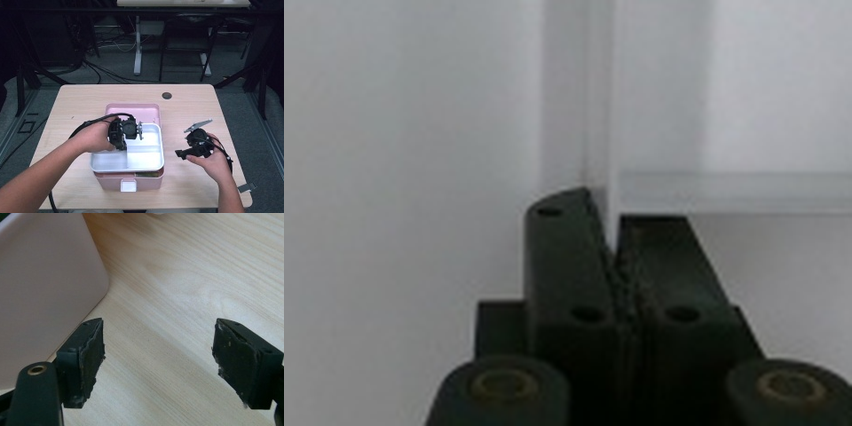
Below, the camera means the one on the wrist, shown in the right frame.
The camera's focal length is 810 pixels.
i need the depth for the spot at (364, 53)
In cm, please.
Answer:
16.1 cm or so.
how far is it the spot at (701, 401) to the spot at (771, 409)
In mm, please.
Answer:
That's roughly 12 mm.
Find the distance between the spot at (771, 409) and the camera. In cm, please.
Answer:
Roughly 7.1 cm from the viewpoint.
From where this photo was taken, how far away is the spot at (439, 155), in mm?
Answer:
About 164 mm from the camera.
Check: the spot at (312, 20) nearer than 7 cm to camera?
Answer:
no
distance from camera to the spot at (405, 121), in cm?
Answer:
Close to 16.3 cm.
